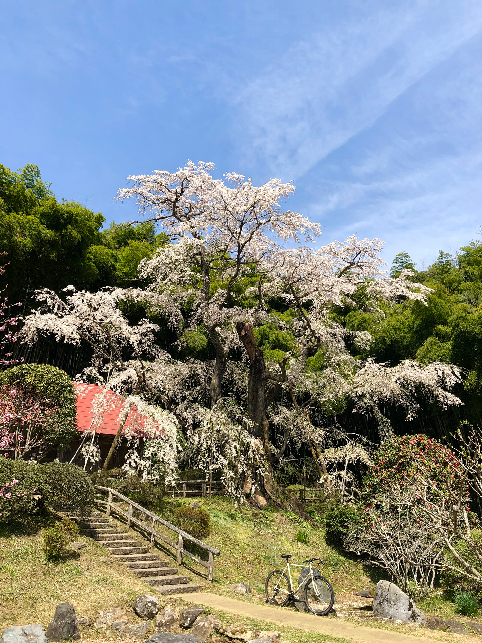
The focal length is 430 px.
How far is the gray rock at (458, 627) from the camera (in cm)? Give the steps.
Opposite edges: (445, 624), (467, 630)
Real span ≈ 38.1 cm
Span in the image = sqrt((467 - 445)^2 + (630 - 624)^2) = 23 px
Distance = focal length * real span / span in the image = 430 * 38.1 / 23 = 712.3 cm
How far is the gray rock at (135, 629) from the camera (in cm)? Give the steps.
Opposite edges: (120, 634), (150, 627)
Real span ≈ 41.7 cm
Span in the image = sqrt((150 - 120)^2 + (634 - 627)^2) = 31 px
Distance = focal length * real span / span in the image = 430 * 41.7 / 31 = 578.4 cm
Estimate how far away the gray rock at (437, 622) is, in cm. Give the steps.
Opposite edges: (426, 622), (447, 626)
Real span ≈ 36.0 cm
Span in the image = sqrt((447 - 426)^2 + (626 - 622)^2) = 21 px
Distance = focal length * real span / span in the image = 430 * 36.0 / 21 = 737.1 cm
